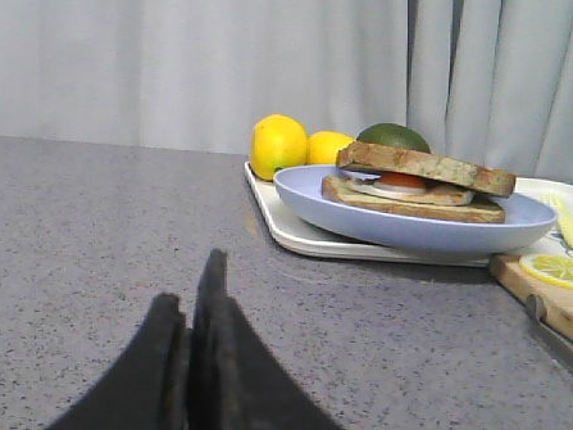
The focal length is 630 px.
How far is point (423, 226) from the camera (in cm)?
42.7
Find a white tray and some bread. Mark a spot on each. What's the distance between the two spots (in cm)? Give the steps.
White tray: at (300, 238), depth ≈ 46.2 cm
Bread: at (360, 155), depth ≈ 51.1 cm
Gap across the image ≈ 8.5 cm
Depth gap = 51.1 - 46.2 = 4.9 cm
Total distance = √(gap across the image² + depth gap²) = √(8.5² + 4.9²) = 9.8 cm
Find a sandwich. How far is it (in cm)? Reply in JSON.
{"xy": [381, 177], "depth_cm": 53.4}
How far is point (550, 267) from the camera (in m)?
0.434
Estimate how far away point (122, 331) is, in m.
0.341
